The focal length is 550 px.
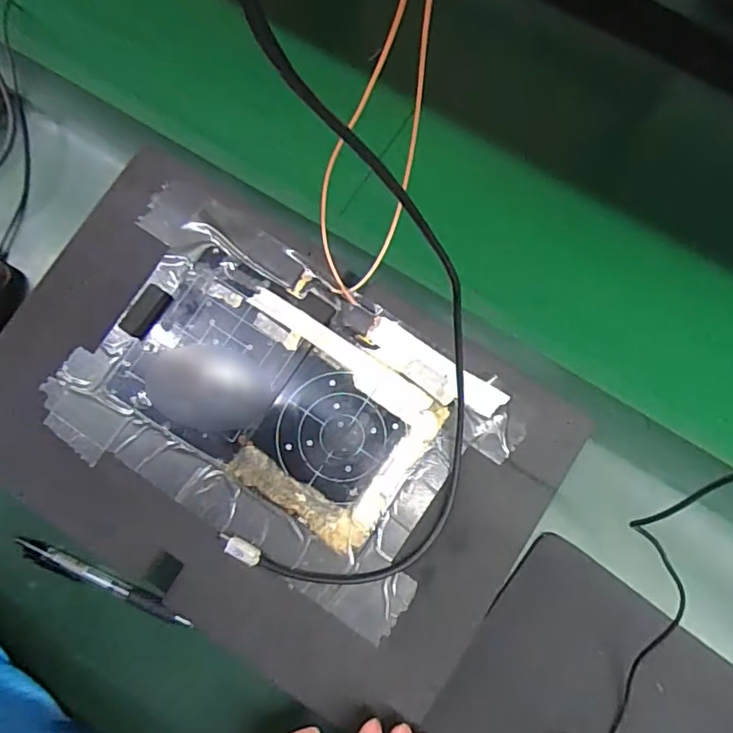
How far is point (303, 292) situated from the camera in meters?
0.394

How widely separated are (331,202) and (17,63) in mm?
273

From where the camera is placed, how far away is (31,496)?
14.61 inches

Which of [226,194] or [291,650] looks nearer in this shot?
[291,650]

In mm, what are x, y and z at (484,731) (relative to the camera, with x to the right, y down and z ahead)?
(81, 250, 380)

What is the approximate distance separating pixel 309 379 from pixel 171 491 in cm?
12.0

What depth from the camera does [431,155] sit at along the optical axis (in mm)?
430

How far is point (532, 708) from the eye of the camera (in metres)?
0.379

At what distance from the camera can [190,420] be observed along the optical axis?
383 mm

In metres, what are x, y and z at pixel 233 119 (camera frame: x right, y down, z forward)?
(-0.106, -0.198, 0.444)

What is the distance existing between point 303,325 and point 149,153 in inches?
7.29

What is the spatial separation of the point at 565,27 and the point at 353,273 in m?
0.321

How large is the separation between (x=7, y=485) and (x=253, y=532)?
0.166 m

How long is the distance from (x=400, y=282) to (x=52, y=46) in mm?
346

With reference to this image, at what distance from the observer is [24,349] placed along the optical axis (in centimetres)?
39.2

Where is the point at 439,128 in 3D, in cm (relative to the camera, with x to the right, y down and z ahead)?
(5.8, -19.0, 44.2)

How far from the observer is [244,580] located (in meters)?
0.366

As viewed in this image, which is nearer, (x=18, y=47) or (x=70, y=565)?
(x=70, y=565)

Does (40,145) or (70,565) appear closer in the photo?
(70,565)

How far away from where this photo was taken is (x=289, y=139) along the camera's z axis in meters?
0.446

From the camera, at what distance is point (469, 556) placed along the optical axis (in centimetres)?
37.0
